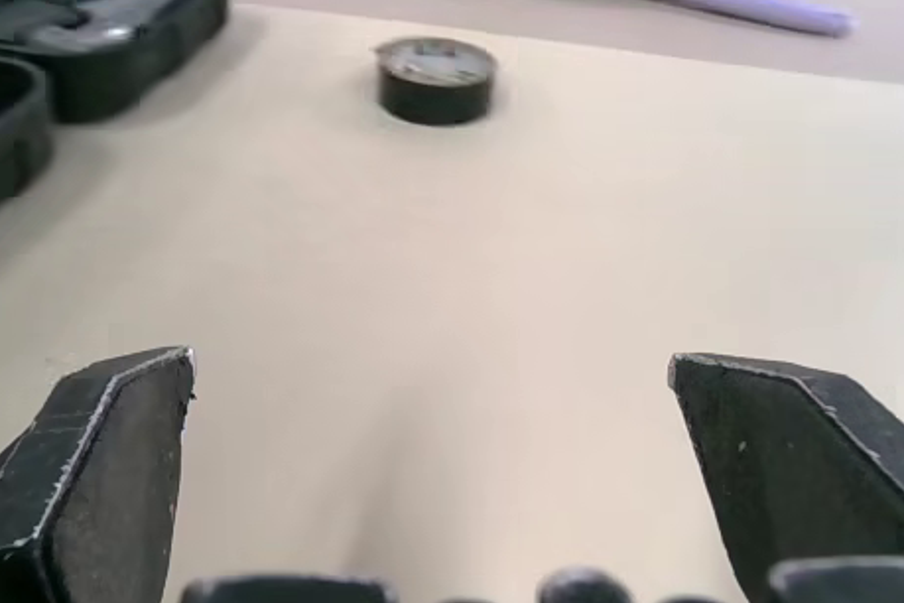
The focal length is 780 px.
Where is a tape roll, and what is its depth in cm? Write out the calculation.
Pixel: (436, 81)
Opposite edges: (379, 81), (495, 81)
Size in the image = 495 - 379 = 116 px
Physical size: about 4.7 cm
Distance = focal length * physical size / size in the image = 780 * 4.7 / 116 = 31.6 cm
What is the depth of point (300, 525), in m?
0.161
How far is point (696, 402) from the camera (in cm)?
9.9
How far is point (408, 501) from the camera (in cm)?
16.7
